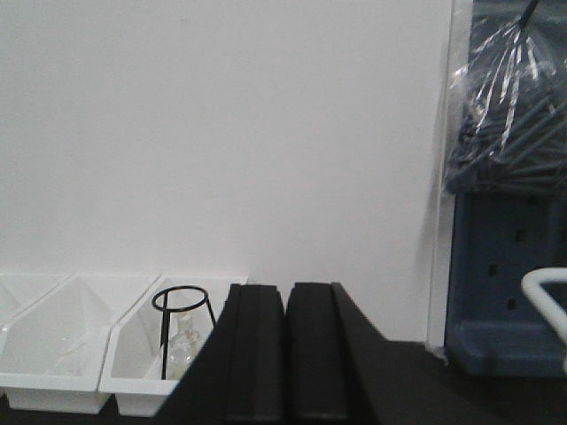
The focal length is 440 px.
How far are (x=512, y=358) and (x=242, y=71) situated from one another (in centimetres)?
57.8

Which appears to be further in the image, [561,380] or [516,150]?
[561,380]

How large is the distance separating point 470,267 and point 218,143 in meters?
0.446

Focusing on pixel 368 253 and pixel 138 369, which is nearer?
pixel 138 369

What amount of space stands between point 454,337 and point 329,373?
693 mm

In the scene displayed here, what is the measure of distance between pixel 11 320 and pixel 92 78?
15.06 inches

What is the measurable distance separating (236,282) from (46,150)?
0.389 metres

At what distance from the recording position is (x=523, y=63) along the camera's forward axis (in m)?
0.602

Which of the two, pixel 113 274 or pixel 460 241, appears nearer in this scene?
pixel 460 241

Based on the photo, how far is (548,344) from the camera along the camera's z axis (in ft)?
2.127

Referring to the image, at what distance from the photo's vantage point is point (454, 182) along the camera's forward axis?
0.606 m

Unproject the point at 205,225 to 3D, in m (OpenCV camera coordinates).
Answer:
(-0.135, 0.048, 0.749)

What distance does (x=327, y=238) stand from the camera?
73.5cm

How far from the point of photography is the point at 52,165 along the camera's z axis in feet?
2.454

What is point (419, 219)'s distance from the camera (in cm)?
71.3

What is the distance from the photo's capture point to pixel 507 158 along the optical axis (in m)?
0.589

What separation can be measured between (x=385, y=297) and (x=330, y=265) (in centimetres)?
10.9

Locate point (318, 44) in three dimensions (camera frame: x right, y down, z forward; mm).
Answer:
(53, -232, 668)

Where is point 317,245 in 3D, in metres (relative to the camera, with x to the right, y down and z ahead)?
(0.057, 0.082, 0.739)

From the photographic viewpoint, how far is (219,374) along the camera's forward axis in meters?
0.079

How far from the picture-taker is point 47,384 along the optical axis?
57.2 cm

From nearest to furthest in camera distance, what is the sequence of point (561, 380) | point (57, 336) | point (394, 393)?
point (394, 393) < point (561, 380) < point (57, 336)

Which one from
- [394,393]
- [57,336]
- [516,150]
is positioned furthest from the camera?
[57,336]
